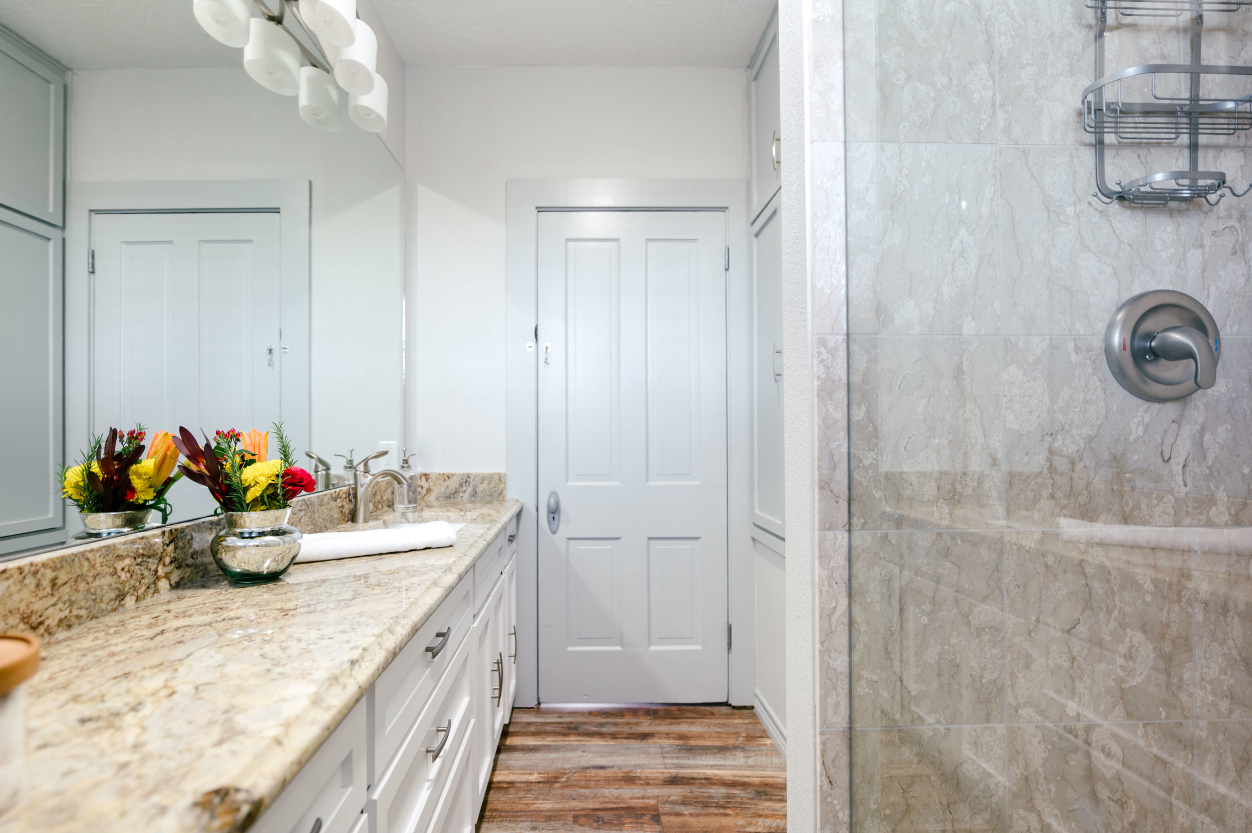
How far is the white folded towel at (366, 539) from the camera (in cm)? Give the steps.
Opposite edges: (300, 548), (455, 532)
Physical size ≈ 35.6 cm
Size in pixels = sqrt((455 - 300)^2 + (548 - 532)^2) = 156 px
Focal length ≈ 590 px
Distance from the camera = focal length * physical size / size in pixels = 590 * 35.6 / 156 = 134.6 cm
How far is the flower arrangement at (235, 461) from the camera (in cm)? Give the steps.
Opposite edges: (184, 475), (306, 470)
Physical size ≈ 22.4 cm
Size in pixels = sqrt((306 - 184)^2 + (475 - 470)^2) = 122 px
Distance from the camera = focal length * physical size / size in pixels = 590 * 22.4 / 122 = 108.3 cm
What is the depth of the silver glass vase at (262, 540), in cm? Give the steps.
Opposite edges: (210, 544), (300, 544)
Physical size ≈ 16.2 cm
Size in pixels = 300 - 210 = 90 px
Distance from the camera = focal length * physical size / size in pixels = 590 * 16.2 / 90 = 106.2 cm
